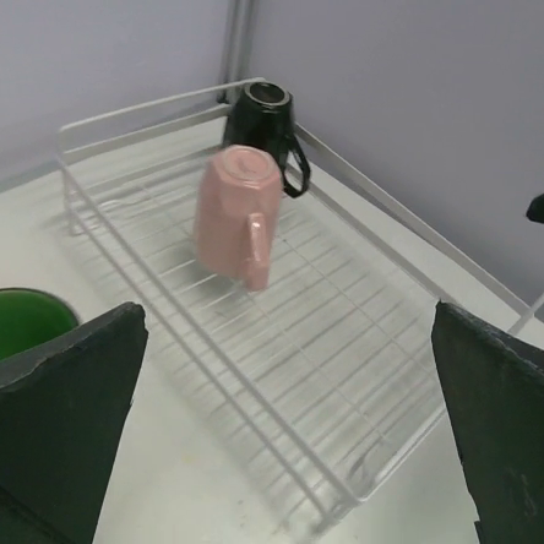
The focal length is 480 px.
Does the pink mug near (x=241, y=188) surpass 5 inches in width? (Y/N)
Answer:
N.
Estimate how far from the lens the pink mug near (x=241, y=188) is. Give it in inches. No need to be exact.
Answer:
16 inches.
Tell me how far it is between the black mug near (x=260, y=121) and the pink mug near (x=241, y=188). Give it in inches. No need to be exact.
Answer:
5 inches.
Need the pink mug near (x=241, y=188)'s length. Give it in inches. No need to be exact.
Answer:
5 inches.
